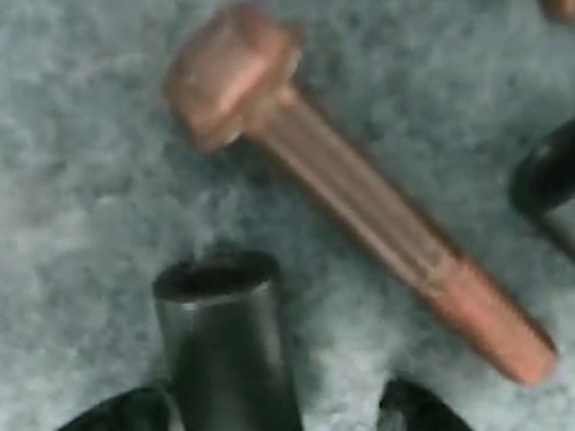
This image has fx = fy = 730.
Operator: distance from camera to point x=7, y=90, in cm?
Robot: approx. 11.7 cm
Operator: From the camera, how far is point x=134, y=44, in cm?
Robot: approx. 11.8 cm
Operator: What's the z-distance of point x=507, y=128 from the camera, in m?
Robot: approx. 0.133 m
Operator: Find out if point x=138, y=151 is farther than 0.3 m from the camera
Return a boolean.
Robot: false
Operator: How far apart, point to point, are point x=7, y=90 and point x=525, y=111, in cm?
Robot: approx. 8.7 cm
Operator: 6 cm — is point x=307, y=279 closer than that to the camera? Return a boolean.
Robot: false
